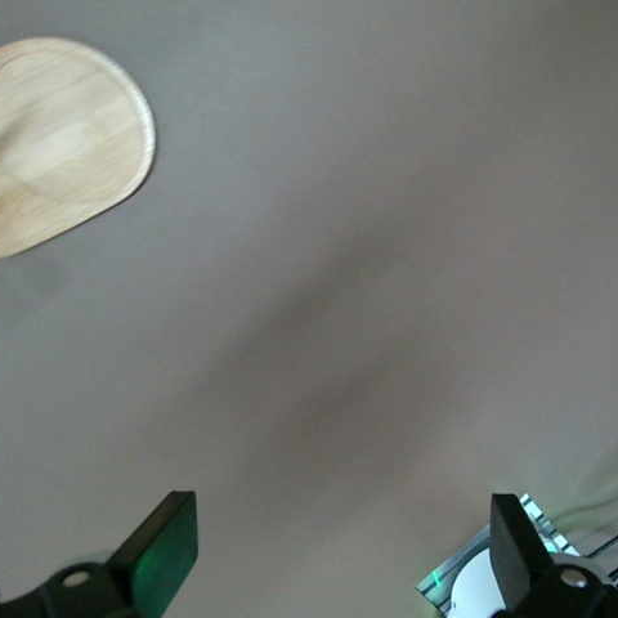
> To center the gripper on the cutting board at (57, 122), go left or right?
Left
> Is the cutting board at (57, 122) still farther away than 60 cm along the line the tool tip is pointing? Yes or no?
No
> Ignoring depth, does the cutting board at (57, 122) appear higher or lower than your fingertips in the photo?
Higher
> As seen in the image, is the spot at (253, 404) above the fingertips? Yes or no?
Yes
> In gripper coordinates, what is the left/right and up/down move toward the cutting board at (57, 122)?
Left: 25.9 cm, up: 20.0 cm
